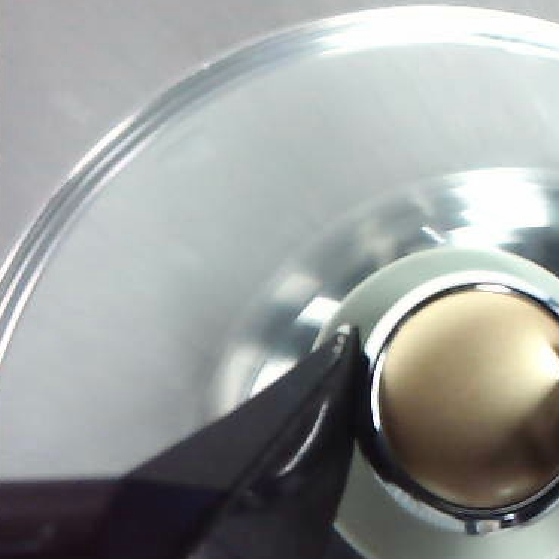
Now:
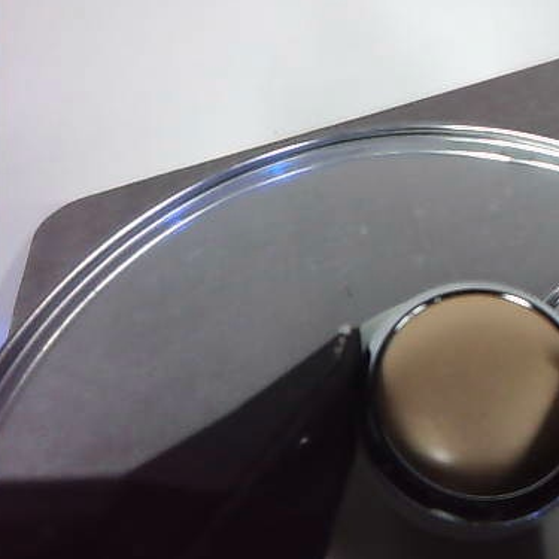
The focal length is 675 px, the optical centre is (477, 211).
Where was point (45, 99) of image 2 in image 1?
out of view
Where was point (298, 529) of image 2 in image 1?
on the gripper
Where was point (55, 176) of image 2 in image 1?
out of view
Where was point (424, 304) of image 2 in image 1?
moved
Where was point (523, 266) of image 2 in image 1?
out of view
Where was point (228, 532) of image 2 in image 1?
on the gripper
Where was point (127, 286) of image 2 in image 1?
out of view
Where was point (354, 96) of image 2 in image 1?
out of view
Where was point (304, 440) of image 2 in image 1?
on the gripper
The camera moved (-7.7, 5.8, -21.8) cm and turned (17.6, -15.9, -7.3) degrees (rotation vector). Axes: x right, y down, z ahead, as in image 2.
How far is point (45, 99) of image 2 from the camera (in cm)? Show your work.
Match in image 1: out of view, so can't triangulate
Depth ≈ 75.3 cm
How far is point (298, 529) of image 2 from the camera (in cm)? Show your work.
Match in image 1: it moves with the camera, so can't triangulate
Depth ≈ 9.4 cm
